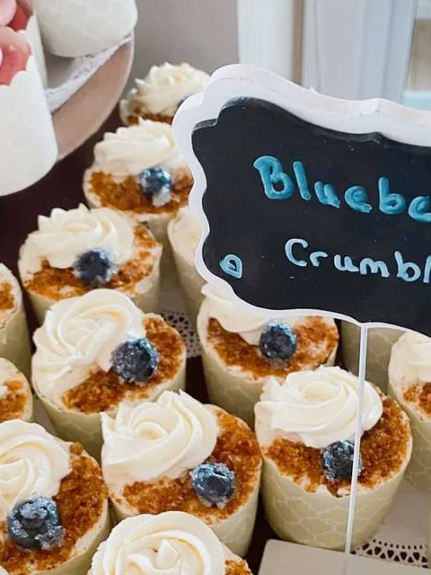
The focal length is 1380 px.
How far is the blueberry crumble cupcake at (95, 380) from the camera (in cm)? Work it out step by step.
Endpoints: (54, 430), (176, 330)
Actual size ≈ 6.5 cm
Apparent size = √((176 − 54)² + (430 − 330)²) = 158 px
Depth = focal length × actual size / apparent size = 1380 × 6.5 / 158 = 56.8 cm
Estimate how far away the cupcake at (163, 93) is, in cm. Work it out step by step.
Endpoints: (187, 63), (127, 125)
Actual size ≈ 4.3 cm
Apparent size = √((187 − 127)² + (125 − 63)²) = 86 px
Depth = focal length × actual size / apparent size = 1380 × 4.3 / 86 = 69.0 cm
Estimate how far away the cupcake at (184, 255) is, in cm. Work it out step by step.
Endpoints: (181, 209), (194, 318)
Actual size ≈ 5.0 cm
Apparent size = √((194 − 181)² + (318 − 209)²) = 110 px
Depth = focal length × actual size / apparent size = 1380 × 5.0 / 110 = 62.7 cm
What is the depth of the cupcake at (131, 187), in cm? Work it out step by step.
Endpoints: (93, 147), (188, 195)
Actual size ≈ 5.0 cm
Apparent size = √((188 − 93)² + (195 − 147)²) = 106 px
Depth = focal length × actual size / apparent size = 1380 × 5.0 / 106 = 65.1 cm
